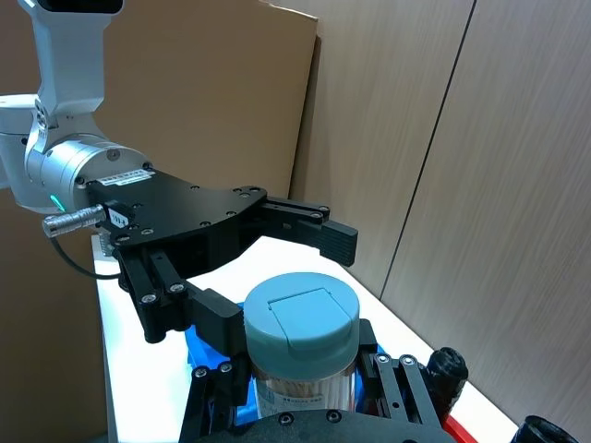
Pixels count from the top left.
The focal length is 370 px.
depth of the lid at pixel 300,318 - 13.2 cm
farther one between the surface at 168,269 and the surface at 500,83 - The surface at 500,83
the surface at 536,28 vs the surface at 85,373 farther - The surface at 85,373
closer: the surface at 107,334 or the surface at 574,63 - The surface at 574,63
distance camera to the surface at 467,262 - 56.7 cm
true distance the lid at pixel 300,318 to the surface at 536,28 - 53.4 cm
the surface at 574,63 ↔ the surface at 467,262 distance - 29.5 cm
